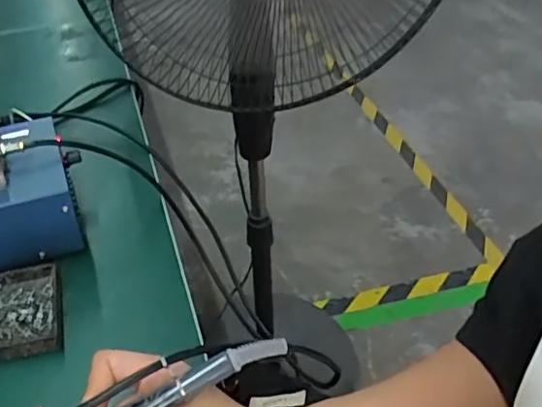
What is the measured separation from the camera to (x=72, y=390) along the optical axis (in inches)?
16.56

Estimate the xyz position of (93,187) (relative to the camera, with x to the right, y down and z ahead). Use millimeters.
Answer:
(-173, -15, 573)

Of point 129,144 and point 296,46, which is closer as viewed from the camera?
point 129,144

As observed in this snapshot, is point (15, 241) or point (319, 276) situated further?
point (319, 276)

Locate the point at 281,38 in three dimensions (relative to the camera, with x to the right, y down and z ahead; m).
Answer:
(0.010, -0.190, 0.708)

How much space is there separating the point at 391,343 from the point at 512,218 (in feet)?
1.741

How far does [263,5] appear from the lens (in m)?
0.643

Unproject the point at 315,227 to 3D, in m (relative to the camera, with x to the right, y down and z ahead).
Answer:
(0.111, 0.062, 1.589)

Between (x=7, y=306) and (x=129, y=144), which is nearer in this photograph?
(x=7, y=306)

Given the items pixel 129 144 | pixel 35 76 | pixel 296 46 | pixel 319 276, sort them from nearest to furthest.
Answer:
pixel 129 144 < pixel 296 46 < pixel 35 76 < pixel 319 276

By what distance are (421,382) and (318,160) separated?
141.9cm

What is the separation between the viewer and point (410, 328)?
138.0 centimetres

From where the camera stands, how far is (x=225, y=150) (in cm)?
197.4

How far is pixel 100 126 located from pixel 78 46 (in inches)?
9.65

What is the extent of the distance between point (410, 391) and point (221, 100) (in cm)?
44.1

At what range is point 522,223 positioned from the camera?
64.62 inches

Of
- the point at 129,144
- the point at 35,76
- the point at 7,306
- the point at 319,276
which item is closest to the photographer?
the point at 7,306

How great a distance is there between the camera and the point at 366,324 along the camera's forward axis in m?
1.389

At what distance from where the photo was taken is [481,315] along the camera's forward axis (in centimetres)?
42.3

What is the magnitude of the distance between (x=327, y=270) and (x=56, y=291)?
1.094 m

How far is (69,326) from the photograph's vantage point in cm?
44.3

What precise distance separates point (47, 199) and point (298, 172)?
4.597ft

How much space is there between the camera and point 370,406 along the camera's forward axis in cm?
35.7
